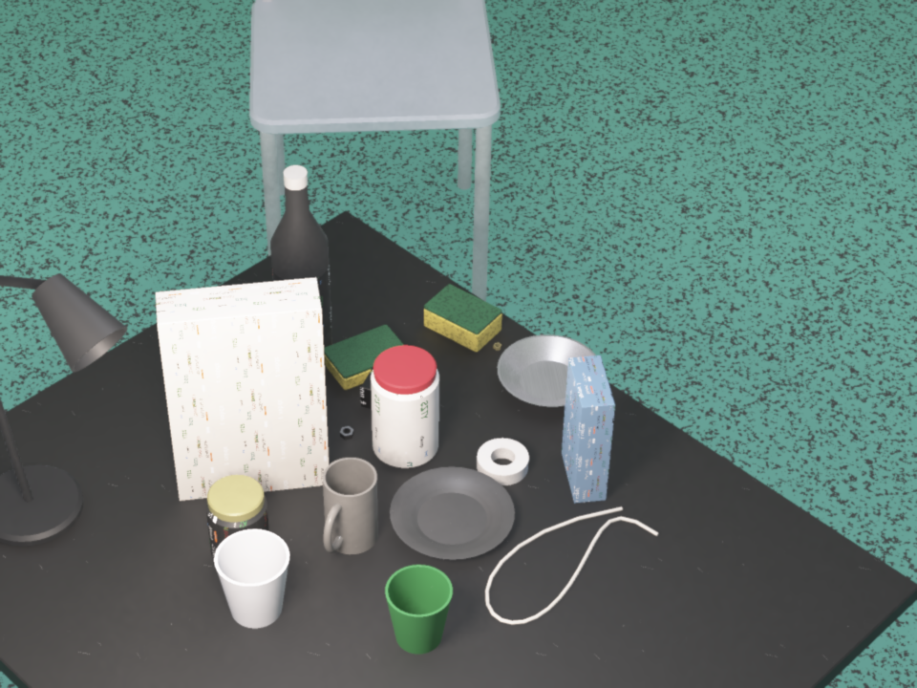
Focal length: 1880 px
How far back from the lens is the box located at (245,384) in feet? Answer: 7.4 feet
Give the depth of the plate located at (452,512) relative to the camera. (in feet) Answer: 7.7 feet
Is it point (434,253) or point (512,507) that's farther from the camera? Answer: point (434,253)
